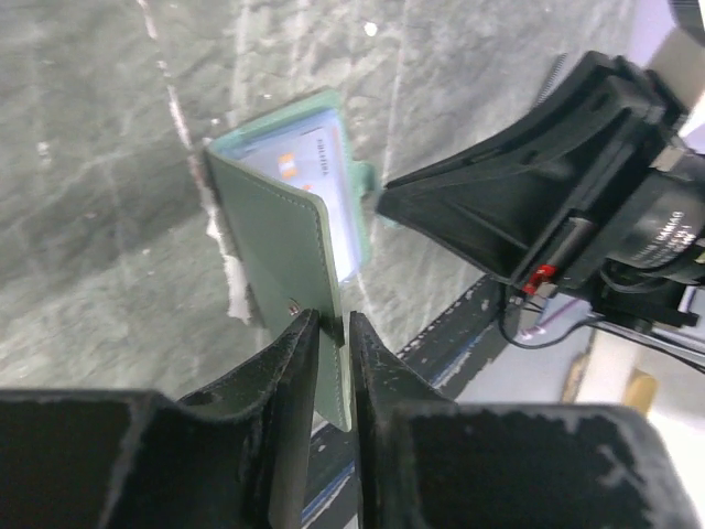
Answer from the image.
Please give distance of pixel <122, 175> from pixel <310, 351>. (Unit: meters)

About 0.103m.

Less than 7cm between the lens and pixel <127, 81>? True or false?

False.

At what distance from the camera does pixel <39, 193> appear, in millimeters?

About 143mm.

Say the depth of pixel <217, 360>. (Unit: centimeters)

About 21.6cm.

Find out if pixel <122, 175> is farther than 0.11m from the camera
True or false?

True.

